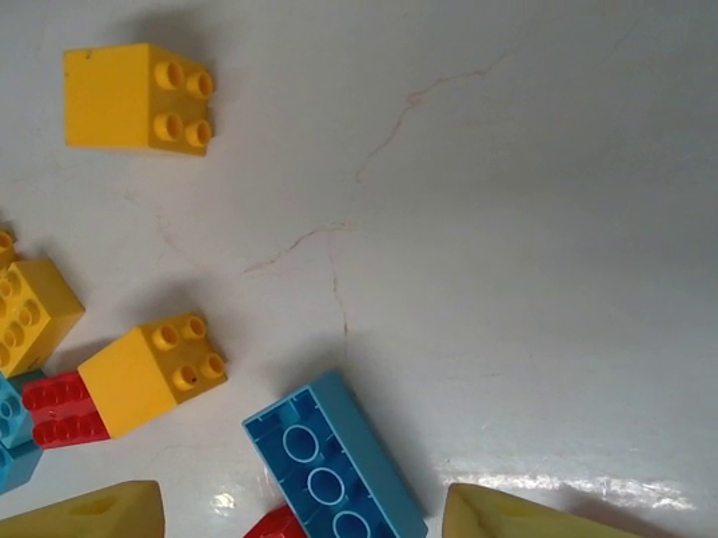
camera image wise should i go up or down to be aiming at the yellow lego @ (134, 96)
up

right shift needed to reach the yellow lego @ (134, 96)?
No.

Quick one: gripper-relative move to the blue lego @ (356, 510), all three components (centimetres)? Just the number. Count right and down and forward as positive.
1.7, 5.7, 5.4

fingertips to the yellow brick @ (34, 307) under 8 cm?
No.

Along the gripper's axis, how far is the yellow lego @ (134, 96) ahead of the jaws (centimetres)? Just the number.
11.2

